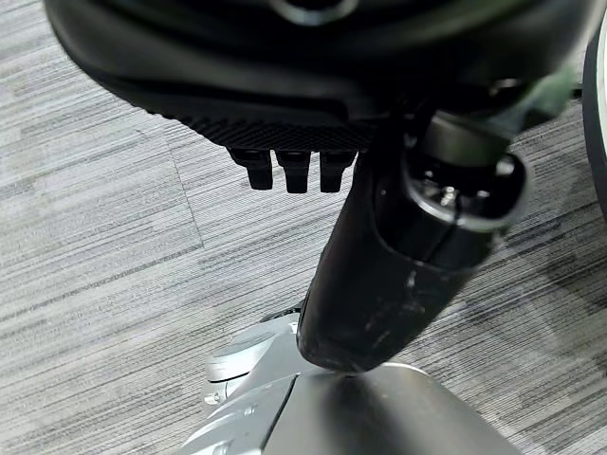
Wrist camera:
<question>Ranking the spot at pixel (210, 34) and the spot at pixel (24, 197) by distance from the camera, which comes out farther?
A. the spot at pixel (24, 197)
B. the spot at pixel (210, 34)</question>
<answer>A</answer>
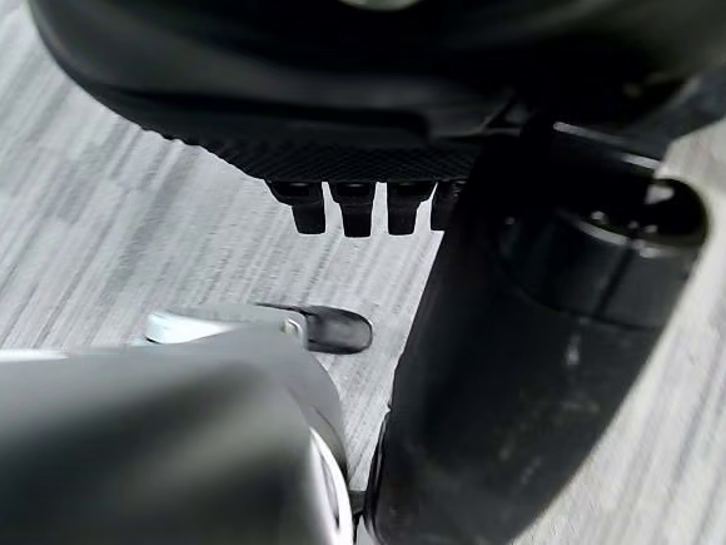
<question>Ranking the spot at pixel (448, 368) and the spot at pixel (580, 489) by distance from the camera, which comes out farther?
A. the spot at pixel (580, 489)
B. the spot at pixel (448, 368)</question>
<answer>A</answer>
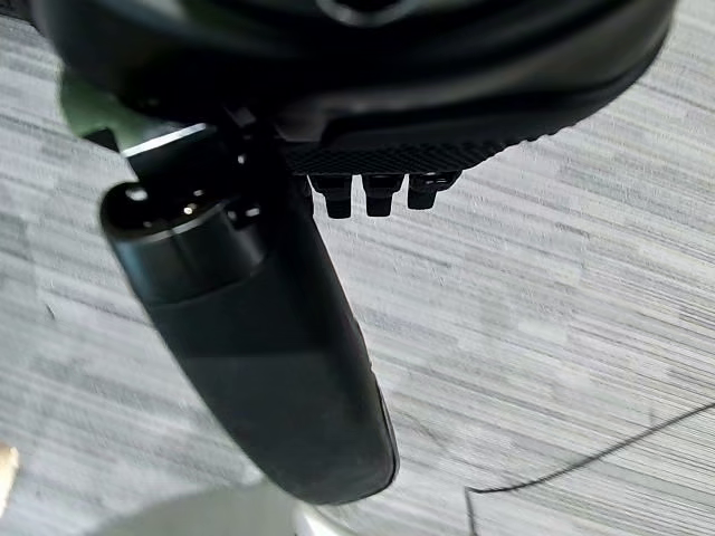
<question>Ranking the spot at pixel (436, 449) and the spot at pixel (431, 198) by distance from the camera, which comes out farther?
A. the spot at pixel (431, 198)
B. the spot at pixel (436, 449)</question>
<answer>B</answer>
